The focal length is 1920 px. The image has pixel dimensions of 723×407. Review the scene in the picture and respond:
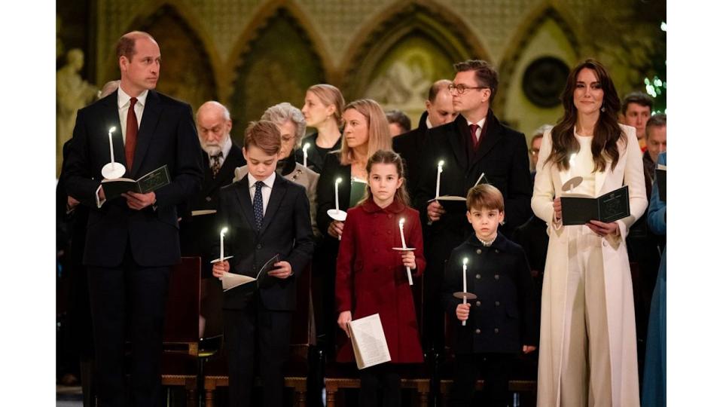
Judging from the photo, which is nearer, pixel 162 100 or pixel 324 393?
pixel 162 100

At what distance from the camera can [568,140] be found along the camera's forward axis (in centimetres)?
887

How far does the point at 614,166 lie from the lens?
28.7 feet

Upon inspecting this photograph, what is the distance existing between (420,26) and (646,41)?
2.55 metres

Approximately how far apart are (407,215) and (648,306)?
5.40 feet

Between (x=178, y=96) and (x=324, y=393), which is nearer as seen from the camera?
(x=324, y=393)

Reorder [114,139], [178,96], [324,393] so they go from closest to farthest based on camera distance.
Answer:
[114,139], [324,393], [178,96]

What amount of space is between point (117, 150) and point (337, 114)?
3.33 m

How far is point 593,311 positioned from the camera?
8578 millimetres

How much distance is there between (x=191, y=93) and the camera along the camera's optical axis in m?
20.7

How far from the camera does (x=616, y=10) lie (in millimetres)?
20297

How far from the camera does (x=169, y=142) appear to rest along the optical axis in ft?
28.4

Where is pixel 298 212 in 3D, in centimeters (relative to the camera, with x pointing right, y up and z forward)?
(-29, -4, 900)

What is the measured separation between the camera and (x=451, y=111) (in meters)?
11.6

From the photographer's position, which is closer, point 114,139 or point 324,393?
point 114,139

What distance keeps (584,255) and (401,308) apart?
0.92 m

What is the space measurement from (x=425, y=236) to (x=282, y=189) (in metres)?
1.18

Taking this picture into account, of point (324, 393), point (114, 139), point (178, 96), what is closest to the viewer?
point (114, 139)

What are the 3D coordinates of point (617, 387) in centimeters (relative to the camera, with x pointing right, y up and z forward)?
(113, -81, 844)

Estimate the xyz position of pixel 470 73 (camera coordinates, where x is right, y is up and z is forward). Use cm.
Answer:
(56, 67, 984)

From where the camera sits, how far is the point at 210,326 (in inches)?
388

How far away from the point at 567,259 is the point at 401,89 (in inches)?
495

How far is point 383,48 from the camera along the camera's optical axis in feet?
69.2
